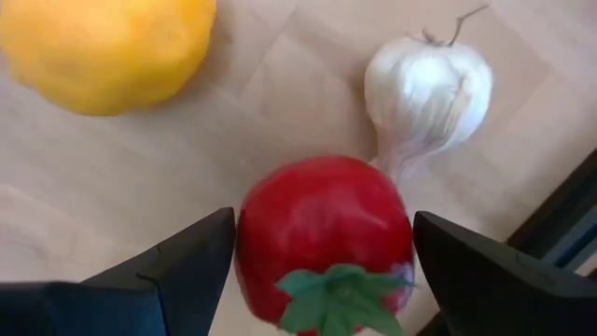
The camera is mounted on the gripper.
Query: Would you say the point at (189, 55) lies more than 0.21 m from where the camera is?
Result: nope
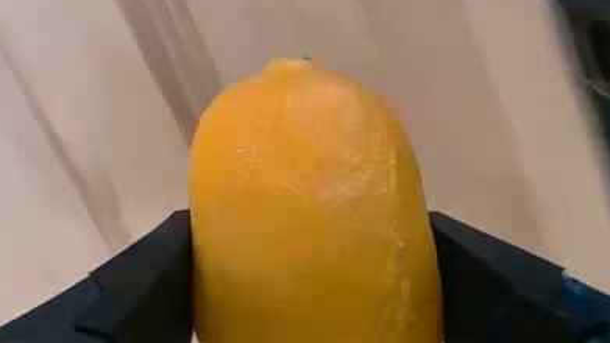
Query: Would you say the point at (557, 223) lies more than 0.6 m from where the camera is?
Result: nope
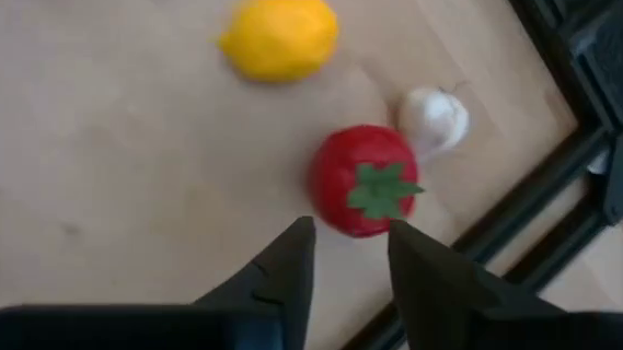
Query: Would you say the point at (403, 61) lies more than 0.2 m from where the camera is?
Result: yep
